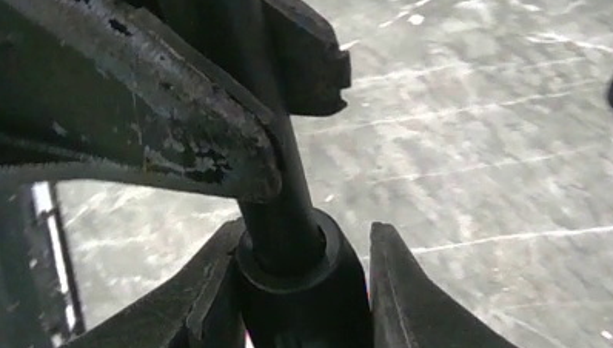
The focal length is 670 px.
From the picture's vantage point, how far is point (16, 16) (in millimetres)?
75

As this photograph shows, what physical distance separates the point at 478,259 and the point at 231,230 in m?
0.218

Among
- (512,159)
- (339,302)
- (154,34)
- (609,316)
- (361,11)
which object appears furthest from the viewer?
(361,11)

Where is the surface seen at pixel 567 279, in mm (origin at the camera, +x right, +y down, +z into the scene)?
(123, 49, 309)

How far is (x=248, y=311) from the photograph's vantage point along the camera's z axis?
0.387ft

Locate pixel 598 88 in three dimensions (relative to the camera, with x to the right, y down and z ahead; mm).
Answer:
(151, -44, 336)

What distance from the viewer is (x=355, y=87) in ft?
1.280

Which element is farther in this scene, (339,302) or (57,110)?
(339,302)

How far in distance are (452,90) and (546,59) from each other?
53mm

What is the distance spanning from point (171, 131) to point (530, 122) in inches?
11.57

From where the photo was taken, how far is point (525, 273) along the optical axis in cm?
31.7

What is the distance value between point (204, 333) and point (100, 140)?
0.094 ft

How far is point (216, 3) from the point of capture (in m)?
0.075

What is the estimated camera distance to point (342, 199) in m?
0.367

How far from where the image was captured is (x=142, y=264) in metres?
0.400

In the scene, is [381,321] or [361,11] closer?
[381,321]

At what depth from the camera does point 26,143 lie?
96 millimetres

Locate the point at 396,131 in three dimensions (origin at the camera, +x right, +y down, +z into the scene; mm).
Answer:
(50, -24, 370)

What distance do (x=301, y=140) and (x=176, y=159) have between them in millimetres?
306

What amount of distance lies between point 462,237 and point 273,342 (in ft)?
0.760

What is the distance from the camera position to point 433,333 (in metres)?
0.083

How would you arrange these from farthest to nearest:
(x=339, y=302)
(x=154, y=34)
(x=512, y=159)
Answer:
(x=512, y=159) → (x=339, y=302) → (x=154, y=34)

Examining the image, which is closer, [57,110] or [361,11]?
[57,110]
